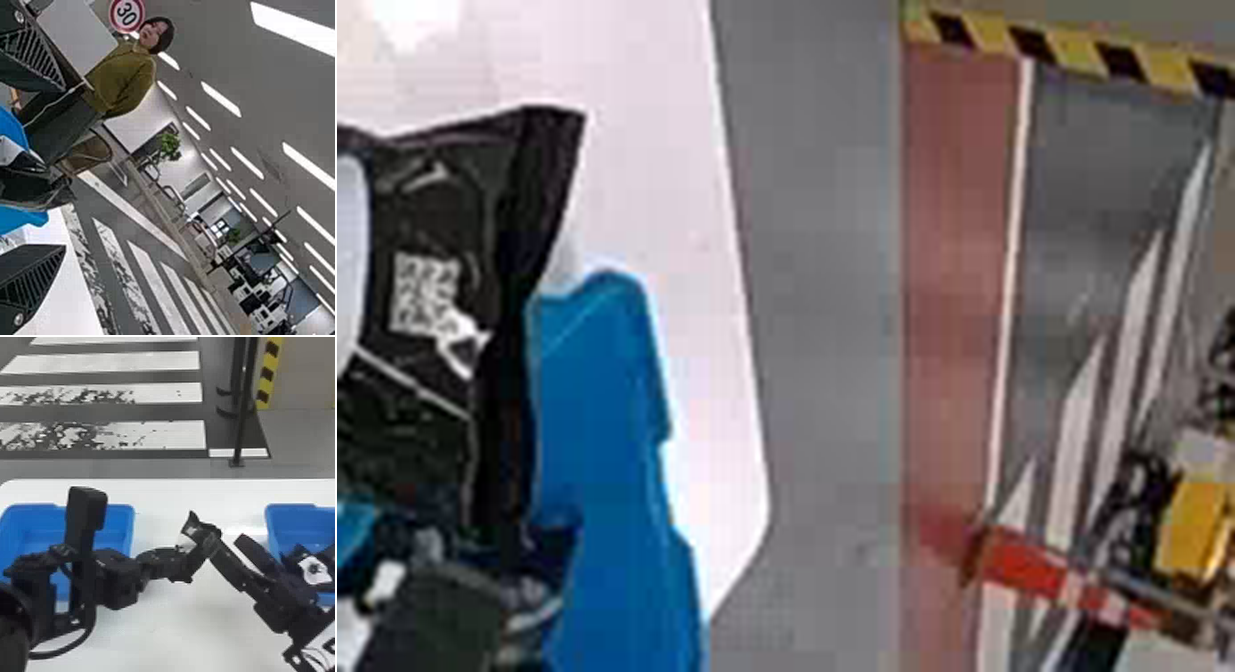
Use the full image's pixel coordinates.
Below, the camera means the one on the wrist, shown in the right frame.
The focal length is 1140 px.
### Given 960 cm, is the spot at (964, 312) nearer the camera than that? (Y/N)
Y

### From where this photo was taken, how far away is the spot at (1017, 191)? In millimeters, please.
roughly 4004 mm

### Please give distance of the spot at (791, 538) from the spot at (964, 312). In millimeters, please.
roughly 1101 mm

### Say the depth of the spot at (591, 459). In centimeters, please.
roughly 56.5 cm

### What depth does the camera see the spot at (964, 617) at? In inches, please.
roughly 209.3 in

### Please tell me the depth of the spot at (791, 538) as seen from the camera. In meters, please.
roughly 3.247 m

